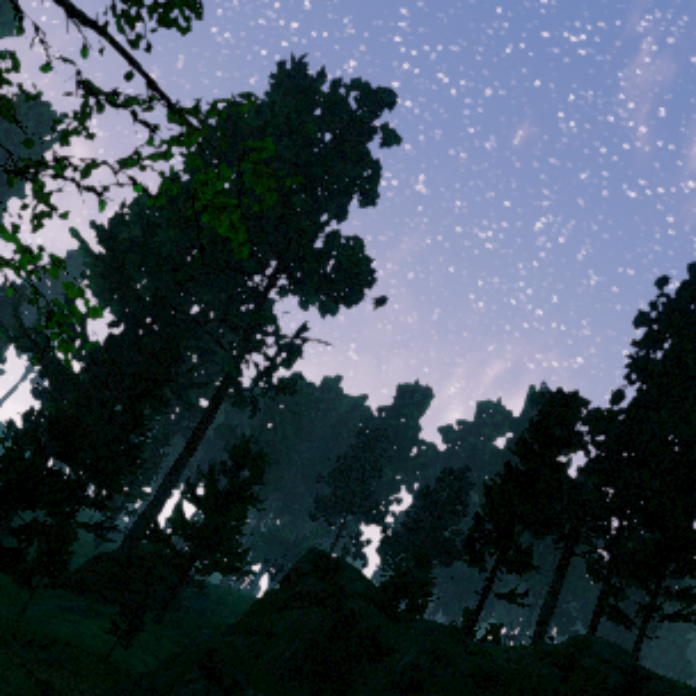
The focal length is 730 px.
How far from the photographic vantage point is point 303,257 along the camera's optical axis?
67693 millimetres

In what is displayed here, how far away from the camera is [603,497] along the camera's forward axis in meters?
57.7

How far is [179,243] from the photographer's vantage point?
70152mm

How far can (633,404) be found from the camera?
63.8 metres

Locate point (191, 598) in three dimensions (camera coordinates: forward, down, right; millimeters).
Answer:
(68120, 24758, -15499)

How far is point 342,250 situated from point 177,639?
120ft

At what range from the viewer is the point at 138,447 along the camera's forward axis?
6166 cm

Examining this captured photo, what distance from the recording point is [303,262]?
68.2 meters

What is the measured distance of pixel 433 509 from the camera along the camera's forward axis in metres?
72.2

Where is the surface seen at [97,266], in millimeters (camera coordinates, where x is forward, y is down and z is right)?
(75655, -7953, -26086)

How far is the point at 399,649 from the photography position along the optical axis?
105 ft

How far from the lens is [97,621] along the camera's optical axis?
4774 centimetres

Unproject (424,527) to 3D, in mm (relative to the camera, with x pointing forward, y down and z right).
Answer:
(71502, 18117, 7404)
